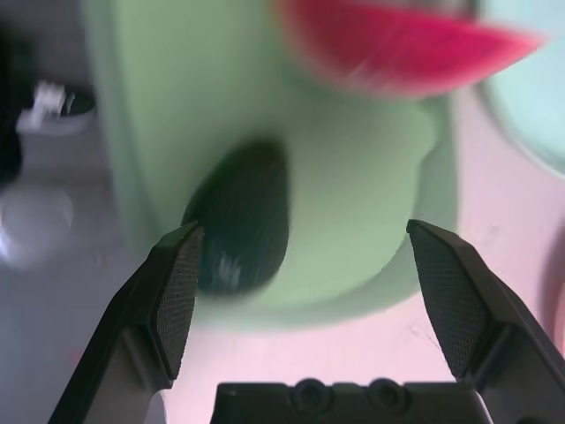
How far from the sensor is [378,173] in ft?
0.72

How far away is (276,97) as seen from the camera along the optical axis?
21.4 centimetres

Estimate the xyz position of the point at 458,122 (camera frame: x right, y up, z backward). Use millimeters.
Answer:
(115, 56, -218)

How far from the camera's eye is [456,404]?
0.06 m

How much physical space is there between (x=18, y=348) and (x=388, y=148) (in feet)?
1.52

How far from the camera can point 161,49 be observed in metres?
0.21

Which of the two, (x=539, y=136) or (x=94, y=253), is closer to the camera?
(x=539, y=136)

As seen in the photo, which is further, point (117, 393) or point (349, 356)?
point (349, 356)

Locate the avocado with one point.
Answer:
(243, 222)

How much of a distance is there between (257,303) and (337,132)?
0.12m

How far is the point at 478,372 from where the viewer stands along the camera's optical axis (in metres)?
0.08

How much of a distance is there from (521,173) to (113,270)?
394 mm

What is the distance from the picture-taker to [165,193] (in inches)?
8.60

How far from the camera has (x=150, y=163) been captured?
0.712ft

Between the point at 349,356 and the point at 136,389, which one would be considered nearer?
the point at 136,389

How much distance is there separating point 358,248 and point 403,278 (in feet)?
0.12

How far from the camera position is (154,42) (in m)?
0.21

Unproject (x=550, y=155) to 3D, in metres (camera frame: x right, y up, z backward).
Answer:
(0.174, 0.036, -0.219)
